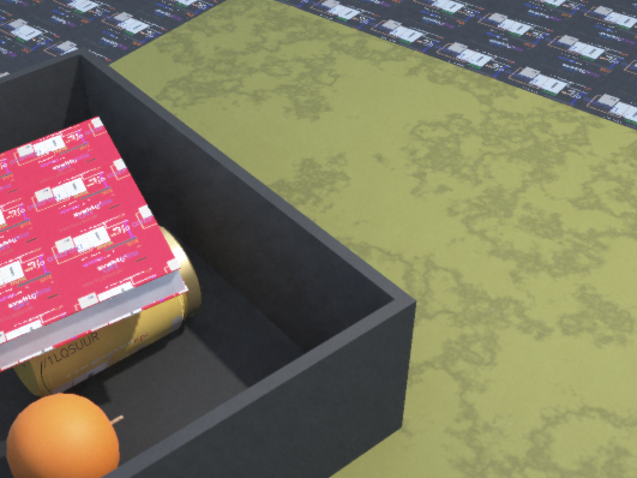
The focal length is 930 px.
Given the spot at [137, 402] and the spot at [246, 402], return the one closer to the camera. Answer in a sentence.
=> It's the spot at [246, 402].
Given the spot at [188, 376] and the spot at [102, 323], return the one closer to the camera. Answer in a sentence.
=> It's the spot at [102, 323].
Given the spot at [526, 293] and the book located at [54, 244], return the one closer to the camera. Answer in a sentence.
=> It's the book located at [54, 244].
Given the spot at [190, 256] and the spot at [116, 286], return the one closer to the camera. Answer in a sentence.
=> It's the spot at [116, 286].
